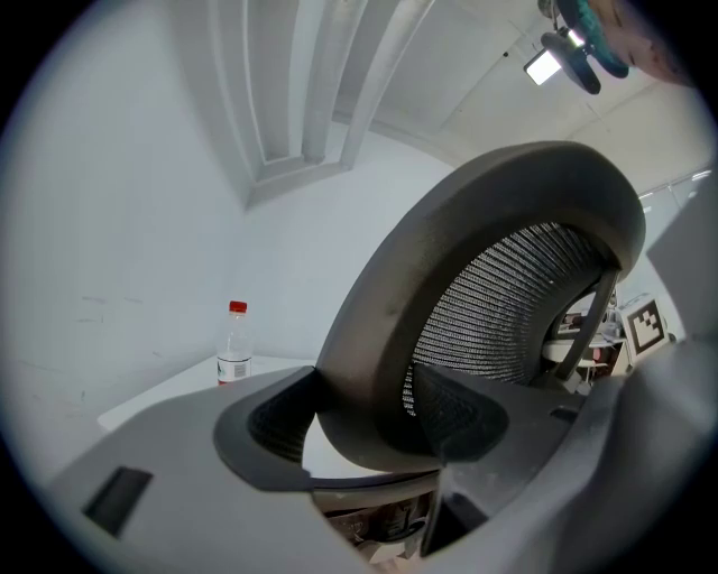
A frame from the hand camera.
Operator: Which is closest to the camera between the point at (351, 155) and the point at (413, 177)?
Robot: the point at (351, 155)
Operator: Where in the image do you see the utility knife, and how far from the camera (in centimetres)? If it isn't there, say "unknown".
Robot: unknown
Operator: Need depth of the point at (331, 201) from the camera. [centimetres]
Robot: 88.1 cm
